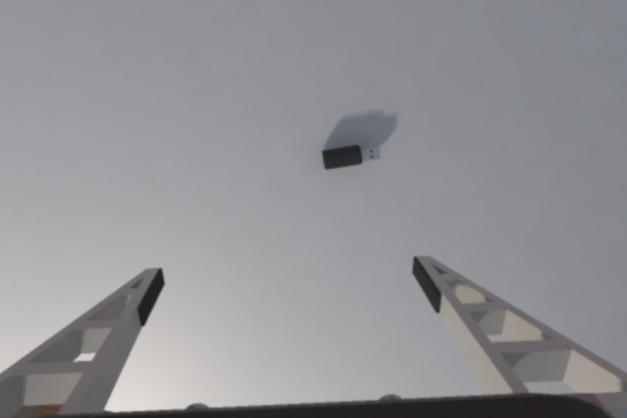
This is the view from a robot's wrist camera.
- How far up or down in the gripper frame must the TCP shift to be aligned with the plug? Answer in a sentence.
- Go 13 mm up.
- Would moving the gripper 60 mm in its pointing direction leave it still before the plug?
- yep
- How far are the pincers' tips from the point at x=137, y=379? Answer in a sentence.
- I estimate 240 mm.
- The plug right of the gripper?
- yep
